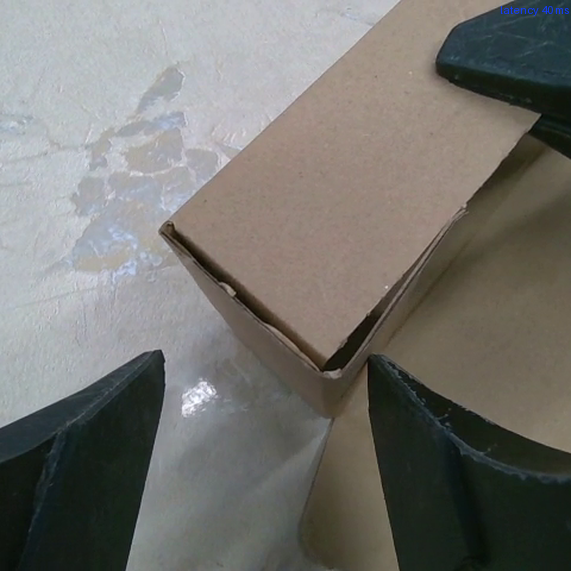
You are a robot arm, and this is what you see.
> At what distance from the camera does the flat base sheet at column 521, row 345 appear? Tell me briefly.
Roughly 8.0 in from the viewpoint.
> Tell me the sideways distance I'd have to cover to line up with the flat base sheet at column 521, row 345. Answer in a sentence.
My estimate is 4.4 in right.
